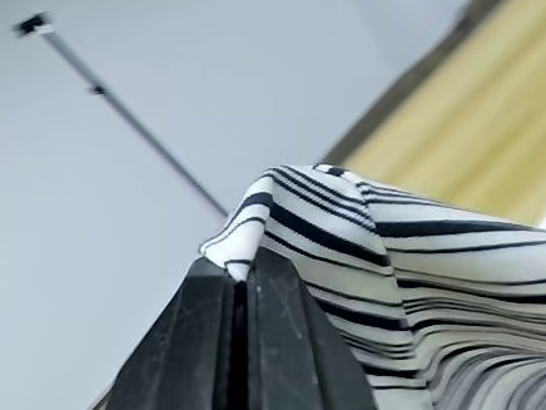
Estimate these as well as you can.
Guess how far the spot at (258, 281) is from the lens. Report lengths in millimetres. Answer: about 74 mm
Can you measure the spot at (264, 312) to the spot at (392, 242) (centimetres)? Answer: about 6.2 cm
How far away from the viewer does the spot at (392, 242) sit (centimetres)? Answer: about 11.6 cm
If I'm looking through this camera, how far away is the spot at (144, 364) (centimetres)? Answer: about 5.8 cm
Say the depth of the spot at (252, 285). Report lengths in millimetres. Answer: about 73 mm
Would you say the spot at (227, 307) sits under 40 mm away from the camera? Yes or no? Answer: no
